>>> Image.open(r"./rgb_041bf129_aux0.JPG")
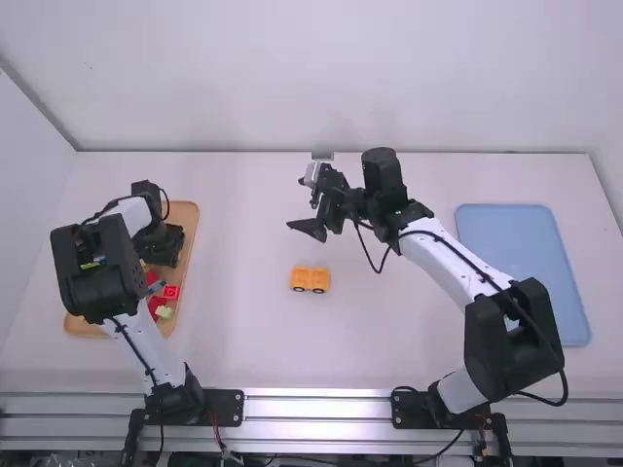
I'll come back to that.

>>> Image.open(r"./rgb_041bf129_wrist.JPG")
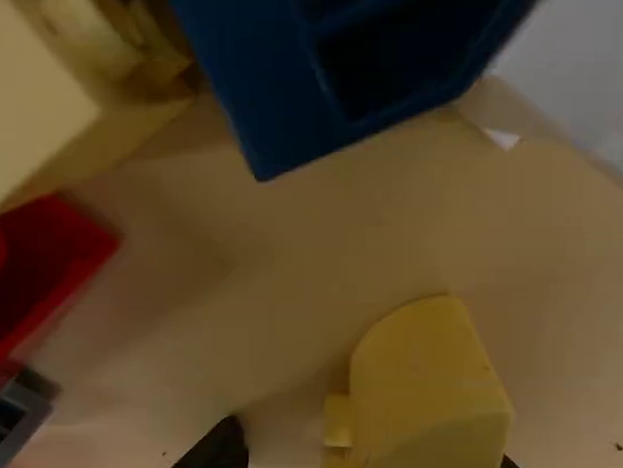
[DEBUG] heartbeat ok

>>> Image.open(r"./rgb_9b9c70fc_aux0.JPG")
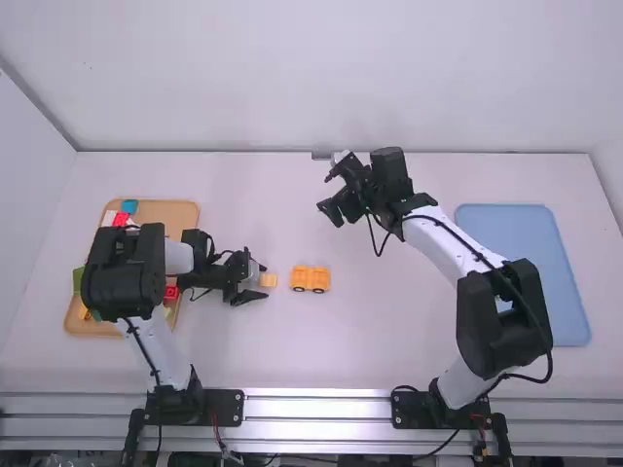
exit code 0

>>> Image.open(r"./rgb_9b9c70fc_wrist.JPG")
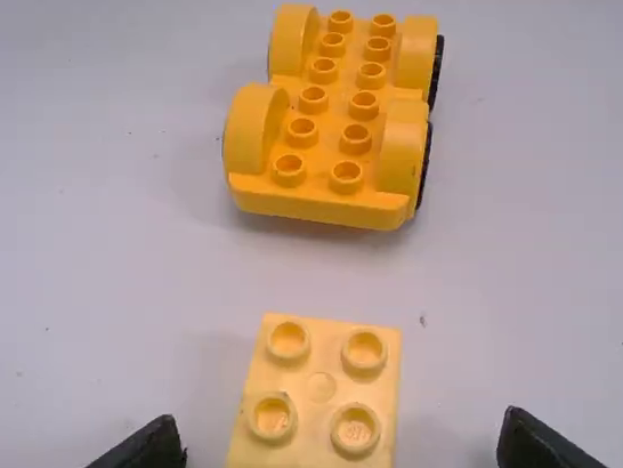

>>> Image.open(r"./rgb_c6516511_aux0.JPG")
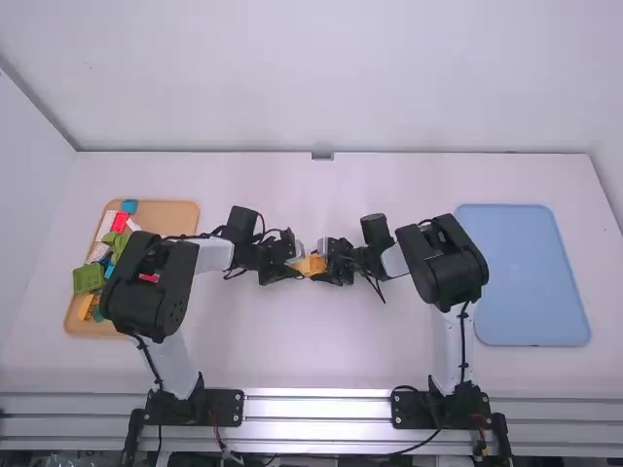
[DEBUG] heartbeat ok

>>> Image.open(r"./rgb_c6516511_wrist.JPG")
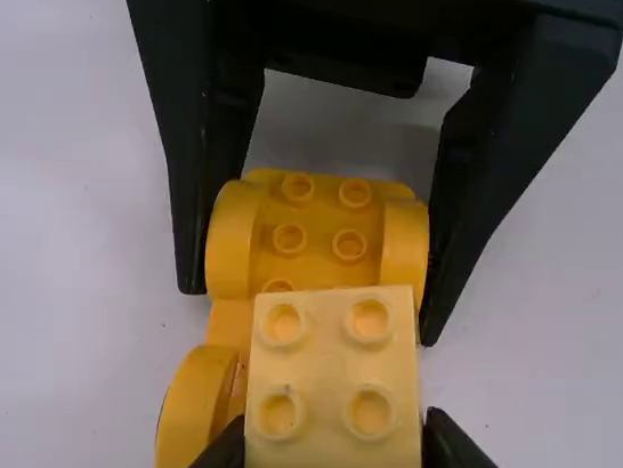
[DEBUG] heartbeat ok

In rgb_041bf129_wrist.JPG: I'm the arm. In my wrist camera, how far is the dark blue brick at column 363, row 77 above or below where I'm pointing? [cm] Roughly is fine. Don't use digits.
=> Seven centimetres up
